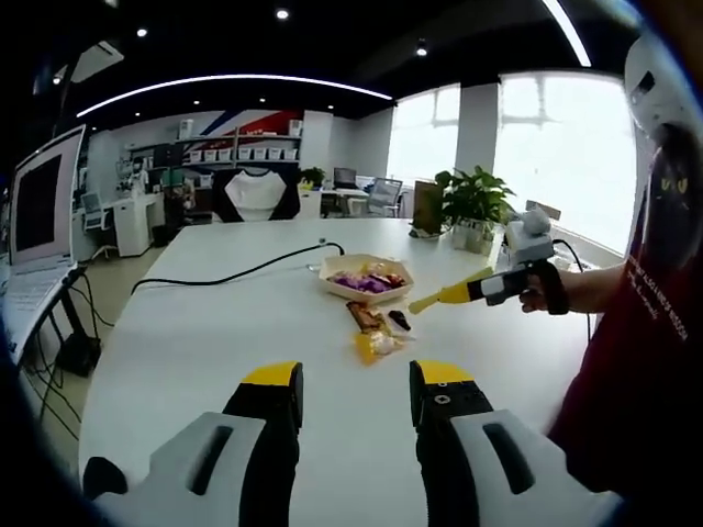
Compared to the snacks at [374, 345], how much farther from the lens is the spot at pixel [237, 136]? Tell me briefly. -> About 3.44 metres further away.
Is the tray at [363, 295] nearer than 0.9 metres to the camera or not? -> yes
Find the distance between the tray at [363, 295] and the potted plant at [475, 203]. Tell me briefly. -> Just about 0.72 metres.
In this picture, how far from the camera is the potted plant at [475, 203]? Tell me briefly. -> 0.86 metres.
